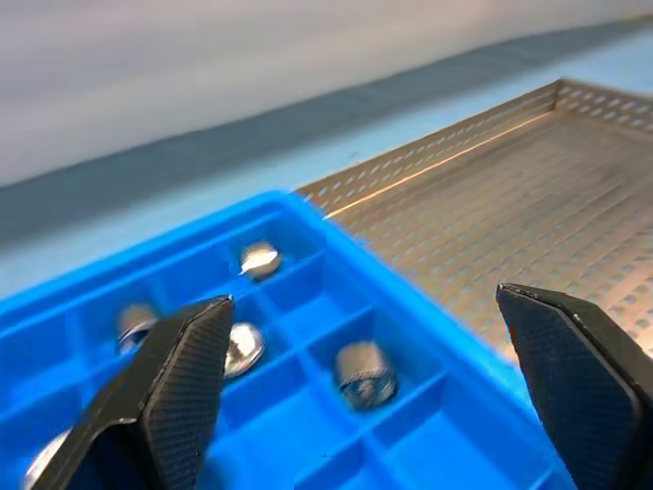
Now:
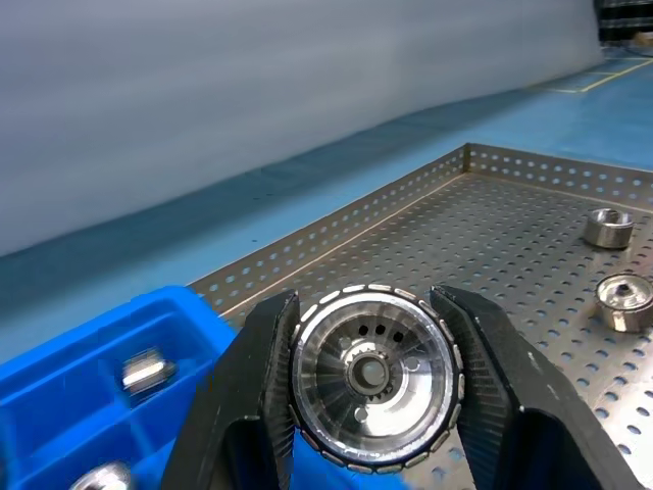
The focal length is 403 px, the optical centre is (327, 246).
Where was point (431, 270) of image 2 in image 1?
[509, 203]
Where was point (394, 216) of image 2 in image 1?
[474, 149]
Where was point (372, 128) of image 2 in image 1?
[455, 55]
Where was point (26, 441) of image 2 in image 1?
[169, 300]
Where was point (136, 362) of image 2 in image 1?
[255, 249]
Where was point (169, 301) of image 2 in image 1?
[279, 202]
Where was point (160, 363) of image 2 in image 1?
[274, 253]
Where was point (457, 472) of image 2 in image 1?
hidden
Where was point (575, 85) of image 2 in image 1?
out of view
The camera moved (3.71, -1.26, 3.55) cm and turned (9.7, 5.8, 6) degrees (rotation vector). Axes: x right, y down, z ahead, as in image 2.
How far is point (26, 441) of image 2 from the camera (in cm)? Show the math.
Match in image 1: (169, 300)
Lens distortion: small
Without the rotation = (169, 300) rotated by (-9.7, -5.8, -6) degrees = (123, 396)
Shift in x = 123 - 26 = 97 px
Pixels from centre = 123 - 327 = -204 px
Depth = (focal length × move right - pixels from centre × move ahead) / shift = (403 × 3.71 - (-204) × 3.55) / 97 = (1495.13 - (-724.2)) / 97 = 2219.33 / 97 = 22.9 cm
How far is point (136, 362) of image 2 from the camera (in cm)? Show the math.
Match in image 1: (255, 249)
Lens distortion: small
Without the rotation = (255, 249) rotated by (-9.7, -5.8, -6) degrees = (215, 329)
Shift in x = 215 - 136 = 79 px
Pixels from centre = 215 - 327 = -112 px
Depth = (focal length × move right - pixels from centre × move ahead) / shift = (403 × 3.71 - (-112) × 3.55) / 79 = (1495.13 - (-397.6)) / 79 = 1892.73 / 79 = 24.0 cm
